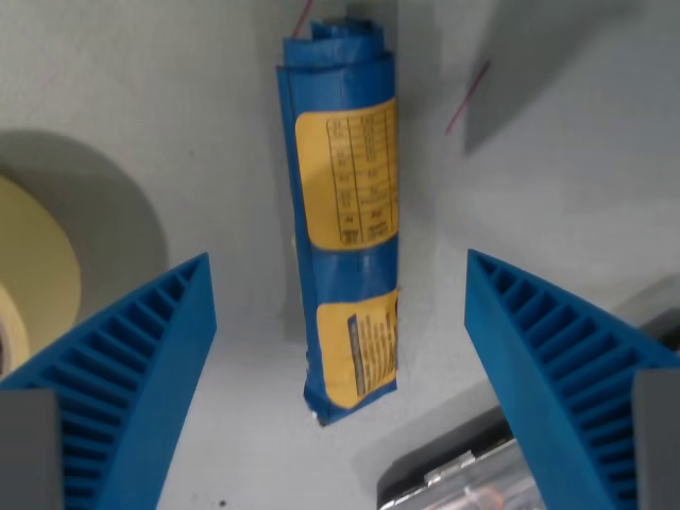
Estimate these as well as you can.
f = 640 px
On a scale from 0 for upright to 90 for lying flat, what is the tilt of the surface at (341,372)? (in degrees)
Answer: 86°
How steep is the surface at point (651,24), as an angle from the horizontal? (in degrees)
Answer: 0°
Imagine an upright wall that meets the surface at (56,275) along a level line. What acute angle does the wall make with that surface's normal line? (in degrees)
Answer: 89°
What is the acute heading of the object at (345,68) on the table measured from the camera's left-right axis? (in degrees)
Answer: 87°
